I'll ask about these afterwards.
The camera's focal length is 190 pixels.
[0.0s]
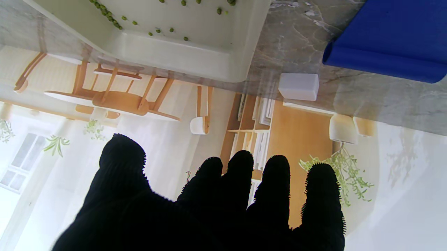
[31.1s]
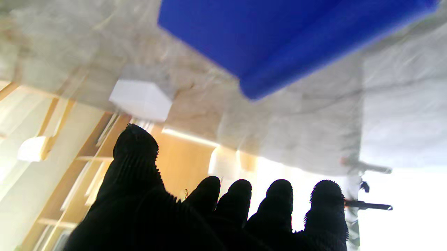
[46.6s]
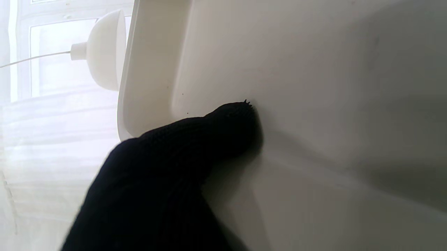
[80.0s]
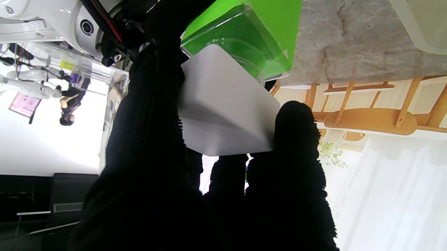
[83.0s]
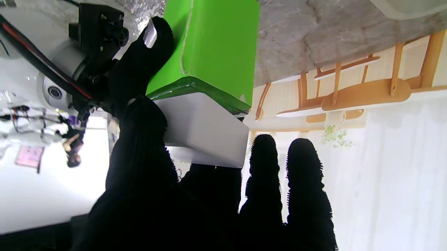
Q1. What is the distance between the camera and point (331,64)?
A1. Approximately 45.7 cm.

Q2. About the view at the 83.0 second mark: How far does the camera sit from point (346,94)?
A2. Approximately 45.3 cm.

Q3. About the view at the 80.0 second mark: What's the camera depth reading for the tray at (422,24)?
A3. Approximately 19.6 cm.

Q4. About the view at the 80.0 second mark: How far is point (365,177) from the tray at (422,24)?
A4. Approximately 26.8 cm.

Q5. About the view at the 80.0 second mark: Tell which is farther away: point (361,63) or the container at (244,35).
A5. Point (361,63).

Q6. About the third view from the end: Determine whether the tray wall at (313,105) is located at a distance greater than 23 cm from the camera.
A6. No.

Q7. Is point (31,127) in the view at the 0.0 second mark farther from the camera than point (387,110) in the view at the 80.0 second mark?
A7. Yes.

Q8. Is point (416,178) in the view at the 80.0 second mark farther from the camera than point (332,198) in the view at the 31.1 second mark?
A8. Yes.

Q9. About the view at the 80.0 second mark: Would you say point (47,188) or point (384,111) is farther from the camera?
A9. Point (47,188).

